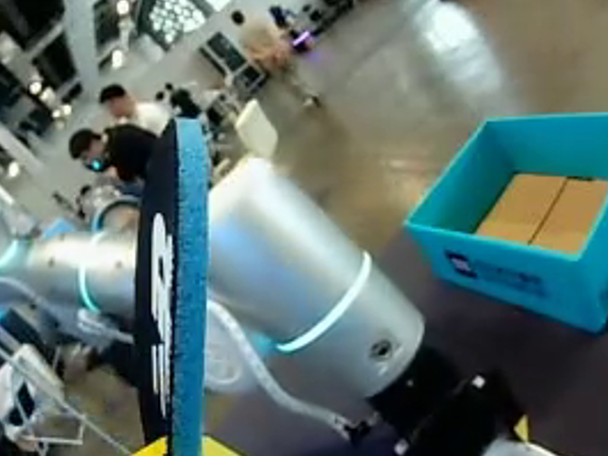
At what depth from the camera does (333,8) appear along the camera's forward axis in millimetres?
7356

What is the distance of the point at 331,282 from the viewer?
327 millimetres

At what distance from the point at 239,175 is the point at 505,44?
399.3 cm

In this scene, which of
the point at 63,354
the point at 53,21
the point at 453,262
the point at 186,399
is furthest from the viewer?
the point at 53,21

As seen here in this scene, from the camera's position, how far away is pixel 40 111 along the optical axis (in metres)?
6.739

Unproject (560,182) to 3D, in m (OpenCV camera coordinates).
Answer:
(0.496, -0.092, 0.828)

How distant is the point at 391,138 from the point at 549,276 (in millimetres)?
3277

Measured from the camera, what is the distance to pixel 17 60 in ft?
20.926

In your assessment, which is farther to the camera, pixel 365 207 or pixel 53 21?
pixel 53 21

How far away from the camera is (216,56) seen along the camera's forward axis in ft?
24.108

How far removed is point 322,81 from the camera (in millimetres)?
6409

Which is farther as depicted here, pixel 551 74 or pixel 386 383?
pixel 551 74

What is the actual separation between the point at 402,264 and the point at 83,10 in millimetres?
7464

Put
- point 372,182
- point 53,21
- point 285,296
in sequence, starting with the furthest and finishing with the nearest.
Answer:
point 53,21 → point 372,182 → point 285,296

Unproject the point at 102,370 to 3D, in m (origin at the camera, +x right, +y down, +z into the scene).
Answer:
(-1.830, 1.320, 4.039)

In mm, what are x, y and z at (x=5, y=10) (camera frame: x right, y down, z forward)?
(-4125, -3347, 5576)

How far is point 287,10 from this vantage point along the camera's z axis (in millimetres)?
7428

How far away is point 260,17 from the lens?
7414mm

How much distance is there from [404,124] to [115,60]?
544.8 centimetres

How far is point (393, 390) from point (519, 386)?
35.1cm

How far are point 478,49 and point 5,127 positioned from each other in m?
6.718

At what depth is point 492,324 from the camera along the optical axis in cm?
72.3

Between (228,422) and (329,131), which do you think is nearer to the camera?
(228,422)
